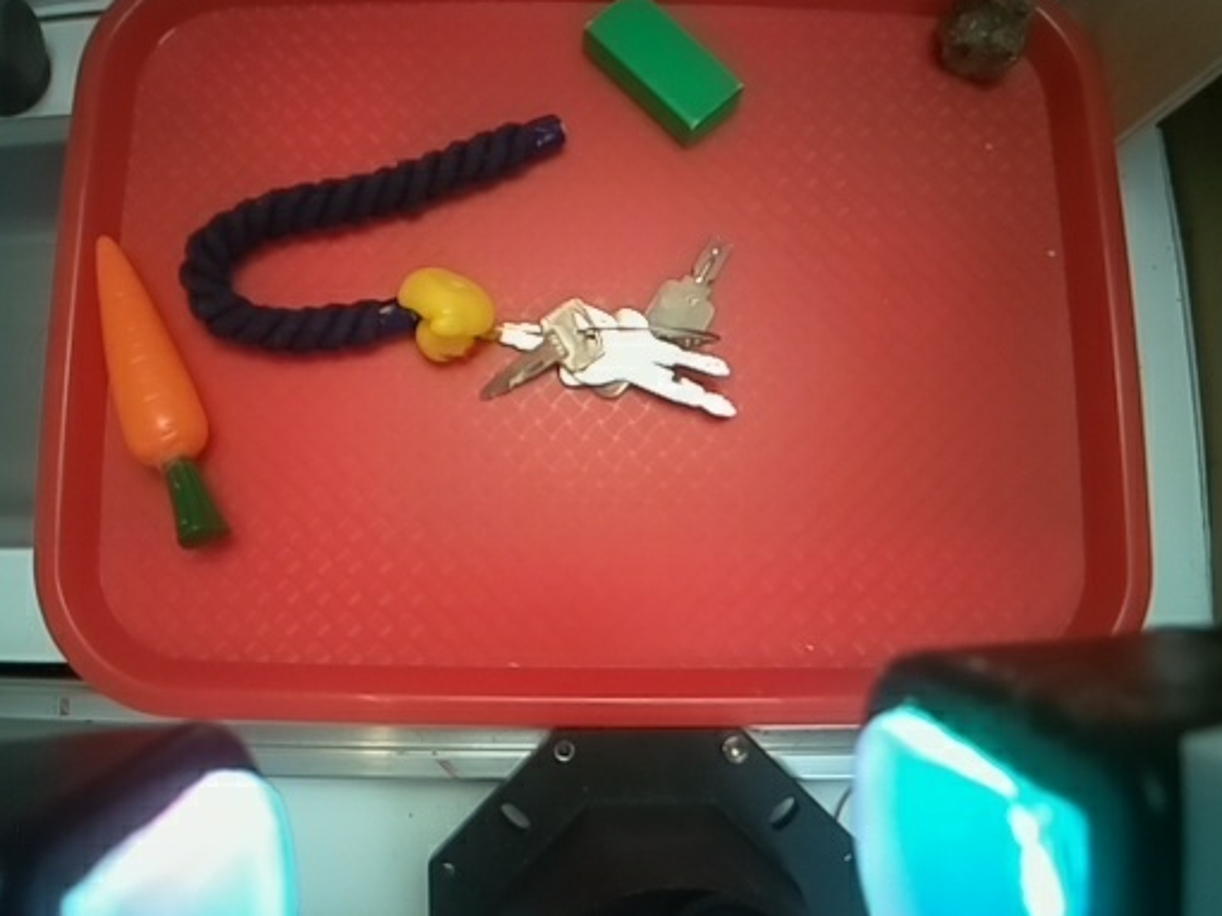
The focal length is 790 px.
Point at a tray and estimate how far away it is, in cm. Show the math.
Position in the image: (929, 553)
Edge pixels: (51, 332), (1132, 332)
Size in the image = 1132 - 51 = 1081 px
True size: about 41.1 cm
Distance from the camera = focal length * true size / size in the image = 790 * 41.1 / 1081 = 30.0 cm
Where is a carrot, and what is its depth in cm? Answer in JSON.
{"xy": [154, 376], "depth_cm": 28.5}
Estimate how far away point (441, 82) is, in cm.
31.3
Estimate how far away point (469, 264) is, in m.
0.306
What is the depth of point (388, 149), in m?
0.310
